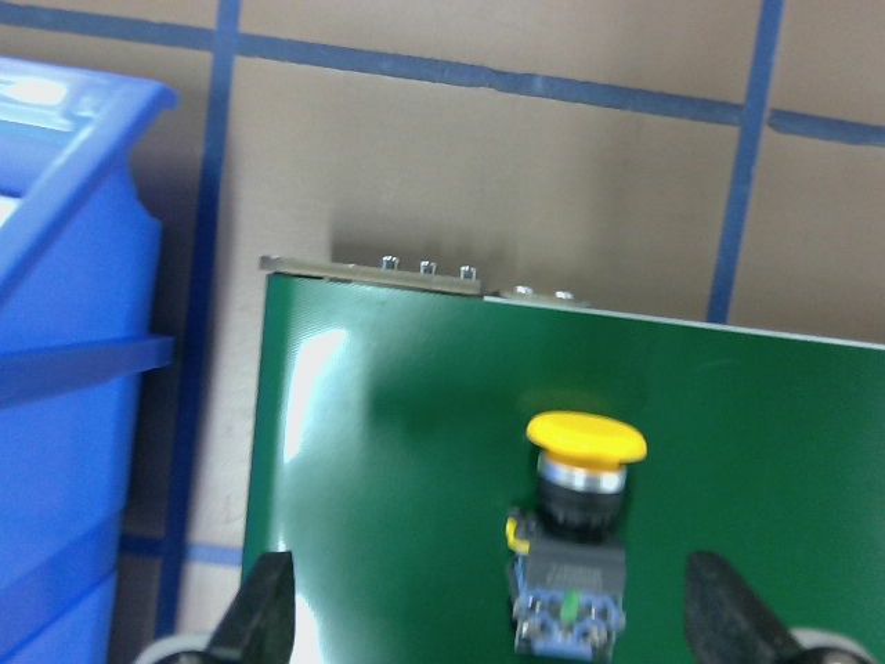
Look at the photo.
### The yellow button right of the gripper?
Yes.

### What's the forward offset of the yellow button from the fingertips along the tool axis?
Looks like 3.0 inches.

